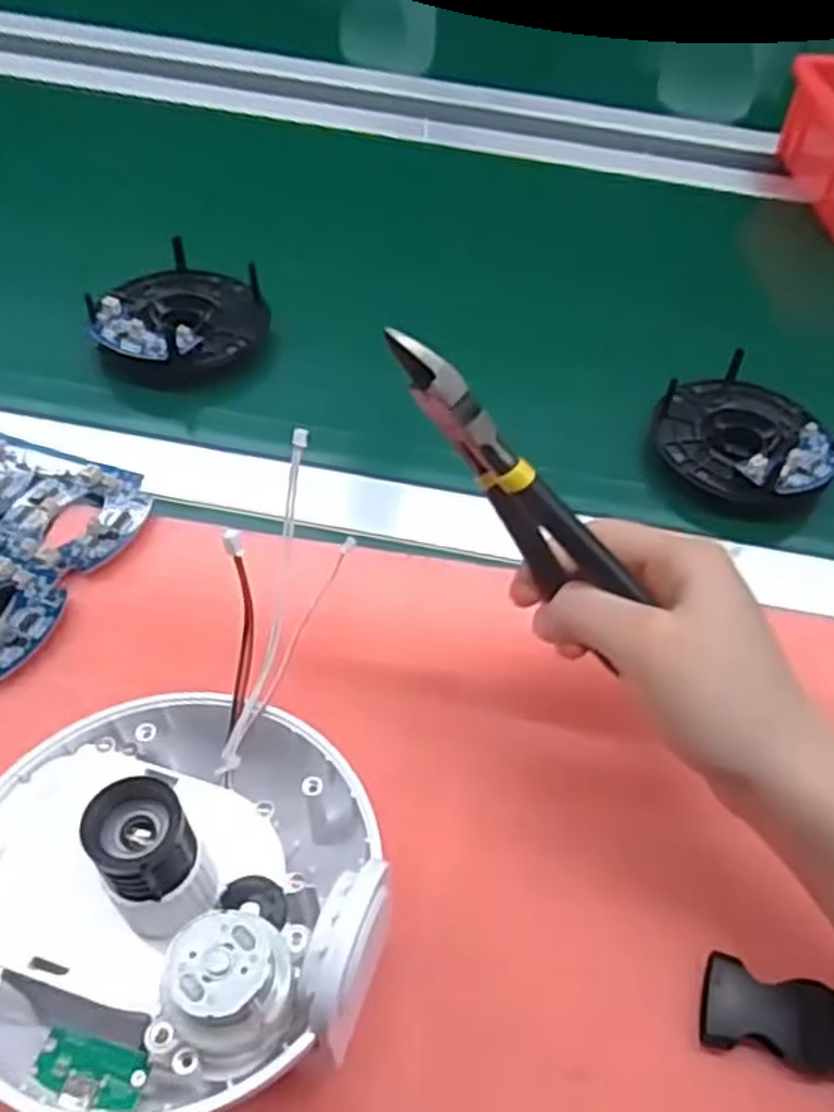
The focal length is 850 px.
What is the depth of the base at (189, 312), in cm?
52.0
